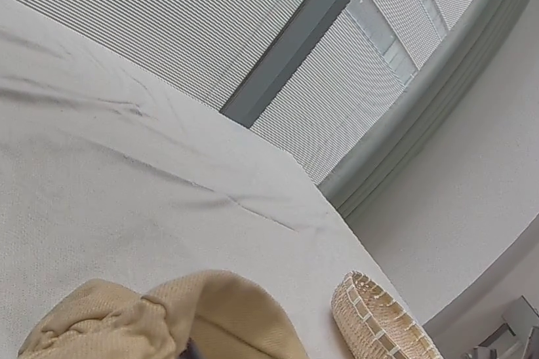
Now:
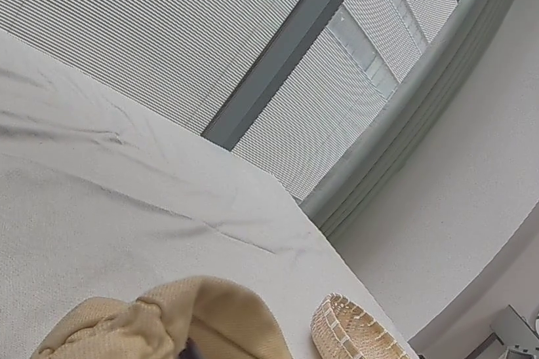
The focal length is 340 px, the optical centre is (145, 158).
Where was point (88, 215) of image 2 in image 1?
[111, 182]
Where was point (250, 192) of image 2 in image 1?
[269, 169]
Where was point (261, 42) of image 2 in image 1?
[282, 19]
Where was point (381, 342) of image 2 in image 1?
[400, 323]
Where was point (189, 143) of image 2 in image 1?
[209, 118]
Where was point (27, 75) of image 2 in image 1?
[47, 46]
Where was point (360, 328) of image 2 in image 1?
[380, 307]
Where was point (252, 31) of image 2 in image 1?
[273, 7]
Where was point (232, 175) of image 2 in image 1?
[251, 151]
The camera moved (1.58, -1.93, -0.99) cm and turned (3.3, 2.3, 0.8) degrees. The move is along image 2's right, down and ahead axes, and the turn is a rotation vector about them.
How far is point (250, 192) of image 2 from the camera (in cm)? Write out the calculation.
Match in image 1: (269, 169)
Lens distortion: small
Corrected for the turn = (269, 169) rotated by (-3.3, -2.3, -0.8) degrees = (254, 187)
Disparity in y = 187 - 192 = -5 px, too small to triangulate
Depth by eye ~ 110.2 cm
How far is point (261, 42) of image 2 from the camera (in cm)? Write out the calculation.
Match in image 1: (282, 19)
Lens distortion: too large to triangulate
Depth by eye ~ 140.6 cm
